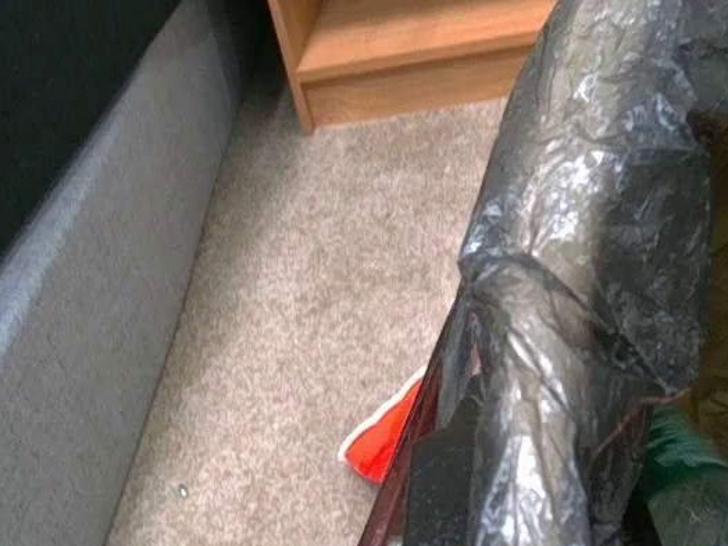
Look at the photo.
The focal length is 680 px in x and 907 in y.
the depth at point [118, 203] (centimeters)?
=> around 64.3 centimeters
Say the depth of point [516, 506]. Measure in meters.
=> around 0.100 meters
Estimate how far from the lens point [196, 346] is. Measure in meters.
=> around 0.737 meters
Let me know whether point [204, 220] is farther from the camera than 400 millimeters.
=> yes
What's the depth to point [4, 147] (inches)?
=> around 21.3 inches
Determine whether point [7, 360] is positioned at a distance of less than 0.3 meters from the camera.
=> no
